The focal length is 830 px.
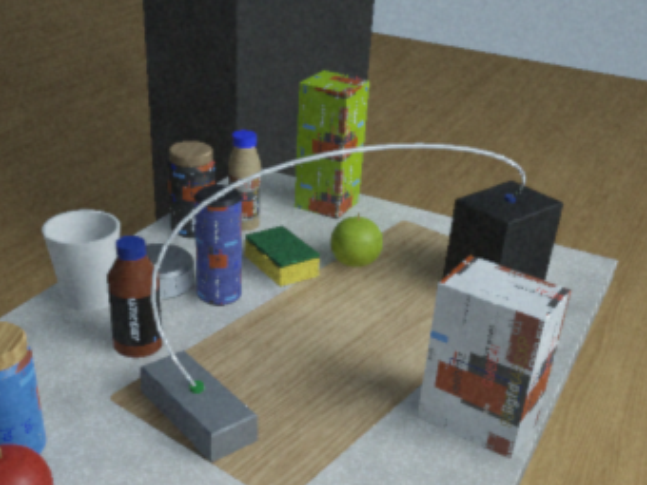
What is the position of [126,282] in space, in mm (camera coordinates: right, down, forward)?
(-198, 40, 823)

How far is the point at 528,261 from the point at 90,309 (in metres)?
0.516

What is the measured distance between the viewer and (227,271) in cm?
94.0

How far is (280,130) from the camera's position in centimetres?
215.0

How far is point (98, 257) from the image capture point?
2.966 feet

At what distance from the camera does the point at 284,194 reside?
1.248 m

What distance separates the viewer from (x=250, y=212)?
1.126 meters

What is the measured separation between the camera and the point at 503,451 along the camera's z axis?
758mm

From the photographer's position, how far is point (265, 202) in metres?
1.221

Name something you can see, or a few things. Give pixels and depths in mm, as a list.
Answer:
- can (217, 246): 922 mm
- sponge (282, 255): 1011 mm

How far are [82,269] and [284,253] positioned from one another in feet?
0.802

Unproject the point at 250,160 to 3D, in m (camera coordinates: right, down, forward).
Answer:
(-0.096, -0.106, 1.095)

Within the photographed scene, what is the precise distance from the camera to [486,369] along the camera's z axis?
0.736m
